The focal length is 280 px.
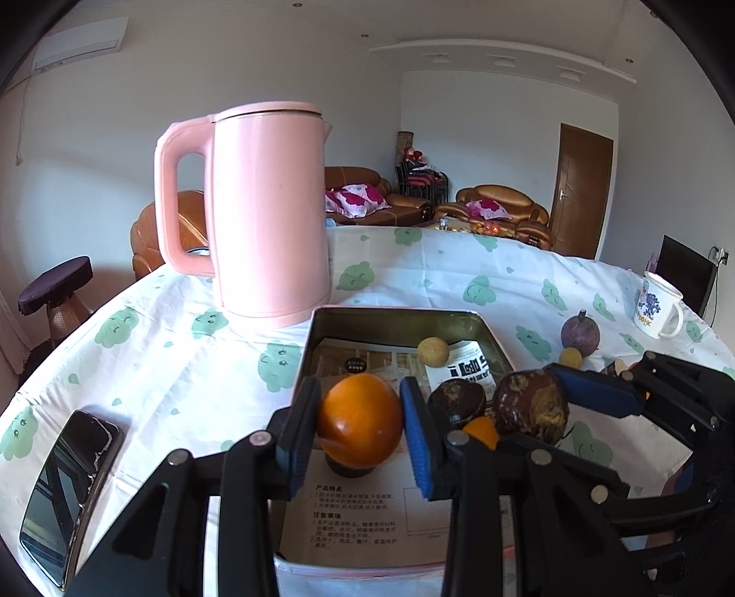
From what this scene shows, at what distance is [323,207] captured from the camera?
0.291 metres

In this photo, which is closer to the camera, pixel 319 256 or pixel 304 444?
pixel 304 444

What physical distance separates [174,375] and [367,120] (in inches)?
165.45

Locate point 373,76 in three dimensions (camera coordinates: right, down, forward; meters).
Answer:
(0.197, -3.478, 3.011)

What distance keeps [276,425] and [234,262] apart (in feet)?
0.710

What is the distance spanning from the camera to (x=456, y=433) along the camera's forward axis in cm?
7.9

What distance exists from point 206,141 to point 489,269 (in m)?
0.412

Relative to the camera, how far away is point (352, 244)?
411 millimetres

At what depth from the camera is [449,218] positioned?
312.7 centimetres

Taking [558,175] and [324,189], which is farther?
[558,175]

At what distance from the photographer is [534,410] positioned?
0.092 metres

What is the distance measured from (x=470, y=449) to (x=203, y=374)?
0.743ft

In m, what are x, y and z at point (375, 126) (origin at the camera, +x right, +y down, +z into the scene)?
(0.241, -2.798, 3.498)

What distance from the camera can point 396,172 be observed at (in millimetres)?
3973

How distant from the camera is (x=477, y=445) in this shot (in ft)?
0.239

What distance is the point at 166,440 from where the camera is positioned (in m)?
0.154

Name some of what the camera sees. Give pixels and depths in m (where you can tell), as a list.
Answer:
- tall pink kettle (271, 211): 0.240 m
- white mug (657, 312)
- small yellow ball-like fruit (433, 352): 0.230 m
- dark round fruit (457, 403): 0.172 m
- table (152, 368): 0.214 m
- tin tray (398, 317): 0.246 m

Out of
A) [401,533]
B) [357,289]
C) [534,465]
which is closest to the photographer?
[534,465]
